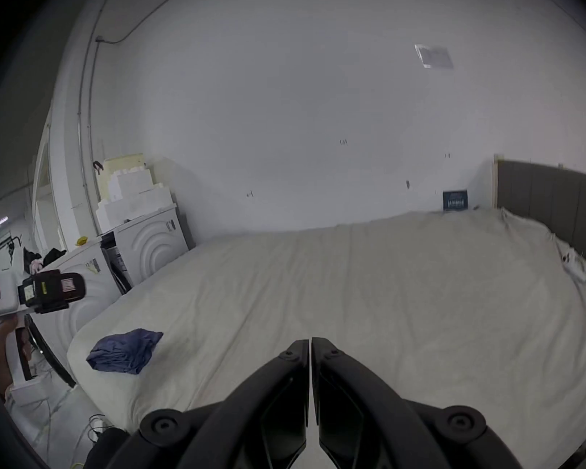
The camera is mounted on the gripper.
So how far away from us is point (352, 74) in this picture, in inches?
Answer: 36.5 in
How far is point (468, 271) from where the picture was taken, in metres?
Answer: 0.433 m
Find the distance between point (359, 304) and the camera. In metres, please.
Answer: 0.458 m
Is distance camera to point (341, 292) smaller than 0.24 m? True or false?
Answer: false
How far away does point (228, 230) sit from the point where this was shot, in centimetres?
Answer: 147.3 cm
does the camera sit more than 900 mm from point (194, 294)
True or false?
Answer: false
